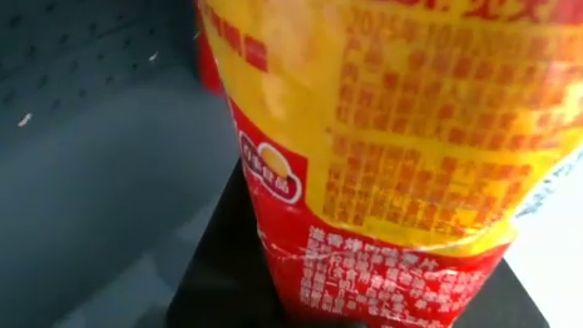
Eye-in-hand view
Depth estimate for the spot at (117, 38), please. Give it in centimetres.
33.2 centimeters.
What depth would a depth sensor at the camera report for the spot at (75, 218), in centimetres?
27.2 centimeters.
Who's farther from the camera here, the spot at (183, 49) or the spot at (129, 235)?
The spot at (183, 49).
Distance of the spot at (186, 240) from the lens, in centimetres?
26.8 centimeters.
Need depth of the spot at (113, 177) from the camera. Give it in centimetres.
29.2 centimeters.
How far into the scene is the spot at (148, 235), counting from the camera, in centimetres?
27.0 centimeters.
